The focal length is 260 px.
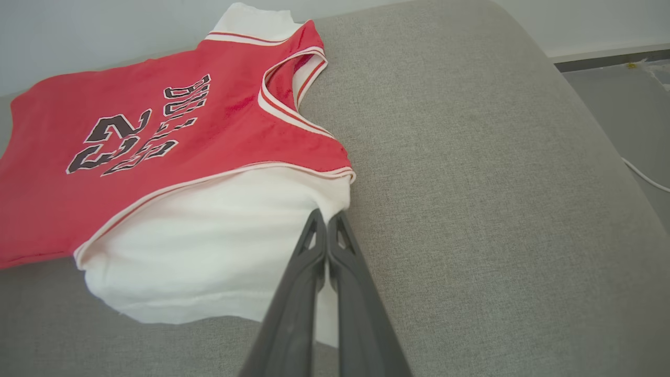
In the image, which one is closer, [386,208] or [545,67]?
[386,208]

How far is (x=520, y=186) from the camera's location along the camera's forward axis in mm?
222

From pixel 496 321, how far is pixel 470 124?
177 mm

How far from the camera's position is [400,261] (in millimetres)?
206

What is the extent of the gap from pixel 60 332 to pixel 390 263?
29.3cm

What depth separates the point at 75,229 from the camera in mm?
209

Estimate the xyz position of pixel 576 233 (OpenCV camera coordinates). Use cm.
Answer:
(19.7, 2.1, 20.6)

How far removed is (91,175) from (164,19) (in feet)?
1.334

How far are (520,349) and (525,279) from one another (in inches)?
2.02

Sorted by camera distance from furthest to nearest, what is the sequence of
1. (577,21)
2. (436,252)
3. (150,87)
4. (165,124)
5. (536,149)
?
(577,21) > (150,87) > (165,124) > (536,149) > (436,252)

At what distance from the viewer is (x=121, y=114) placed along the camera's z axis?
0.932 feet

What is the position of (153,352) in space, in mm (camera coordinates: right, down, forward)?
(-148, 117, 202)

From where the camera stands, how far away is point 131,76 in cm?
31.3

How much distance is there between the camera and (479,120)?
0.252 m

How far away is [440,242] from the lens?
8.20 inches

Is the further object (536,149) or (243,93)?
(243,93)

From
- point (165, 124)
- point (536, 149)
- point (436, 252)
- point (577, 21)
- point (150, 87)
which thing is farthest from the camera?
point (577, 21)

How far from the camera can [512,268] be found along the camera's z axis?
19.8 cm

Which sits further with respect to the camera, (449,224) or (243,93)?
(243,93)

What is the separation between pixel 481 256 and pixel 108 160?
356 mm

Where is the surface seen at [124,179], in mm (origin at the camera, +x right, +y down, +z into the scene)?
(-190, -26, 228)

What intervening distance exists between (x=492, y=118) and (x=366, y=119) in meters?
0.125

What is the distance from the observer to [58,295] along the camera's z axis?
0.222m
